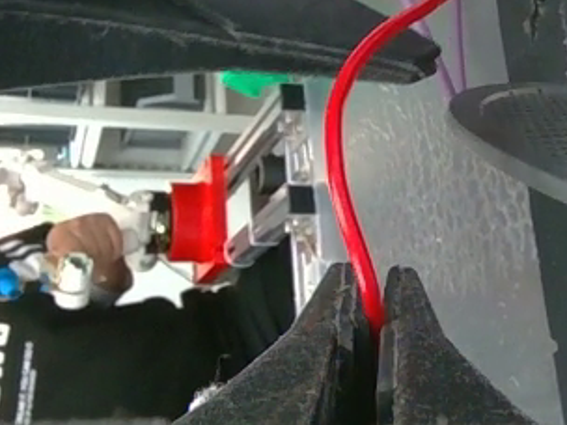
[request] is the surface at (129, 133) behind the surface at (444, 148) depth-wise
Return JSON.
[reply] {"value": true}
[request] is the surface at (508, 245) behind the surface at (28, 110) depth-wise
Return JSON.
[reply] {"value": false}
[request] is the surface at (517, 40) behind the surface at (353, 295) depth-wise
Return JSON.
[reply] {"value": true}
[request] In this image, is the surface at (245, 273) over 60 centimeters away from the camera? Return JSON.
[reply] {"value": true}
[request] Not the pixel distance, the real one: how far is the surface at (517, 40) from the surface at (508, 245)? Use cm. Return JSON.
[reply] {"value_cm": 12.8}
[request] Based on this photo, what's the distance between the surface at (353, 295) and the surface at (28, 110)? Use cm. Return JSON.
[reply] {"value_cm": 206.4}
